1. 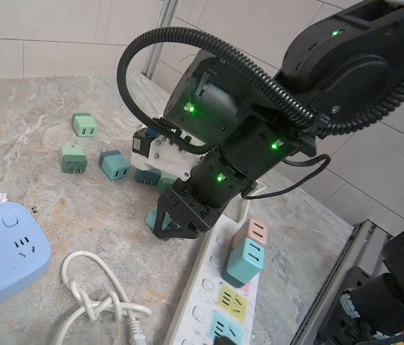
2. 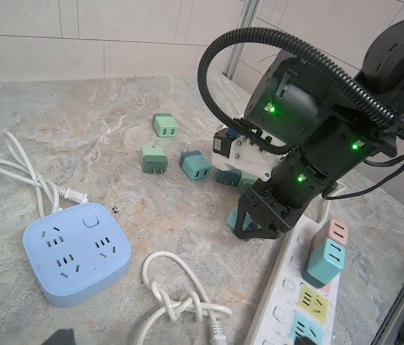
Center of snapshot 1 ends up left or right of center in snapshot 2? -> right
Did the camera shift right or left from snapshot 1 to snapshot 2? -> left
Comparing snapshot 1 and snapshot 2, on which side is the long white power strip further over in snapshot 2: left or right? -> right
